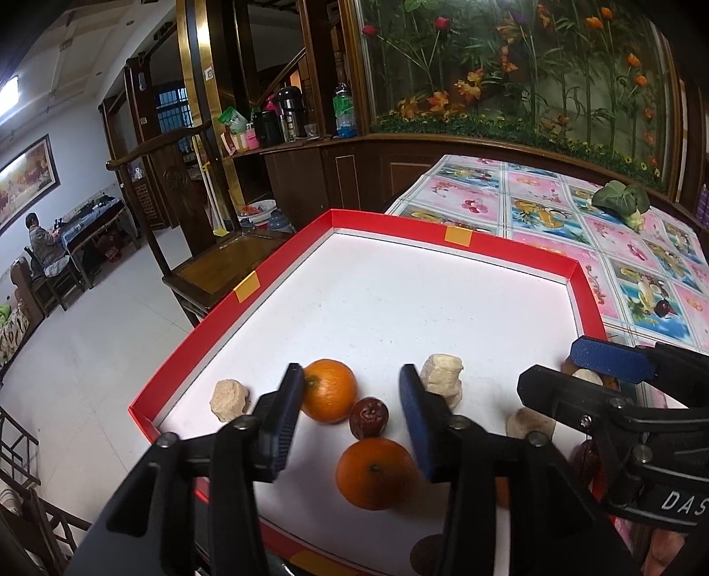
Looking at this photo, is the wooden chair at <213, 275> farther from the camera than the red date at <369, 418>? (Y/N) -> Y
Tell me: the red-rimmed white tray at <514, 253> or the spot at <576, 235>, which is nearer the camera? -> the red-rimmed white tray at <514, 253>
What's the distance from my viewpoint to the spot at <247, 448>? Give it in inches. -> 2.6 in
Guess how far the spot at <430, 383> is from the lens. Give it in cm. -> 10.9 cm
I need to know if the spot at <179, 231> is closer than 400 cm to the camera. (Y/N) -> Y
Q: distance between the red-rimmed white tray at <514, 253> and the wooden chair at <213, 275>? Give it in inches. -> 33.5 in
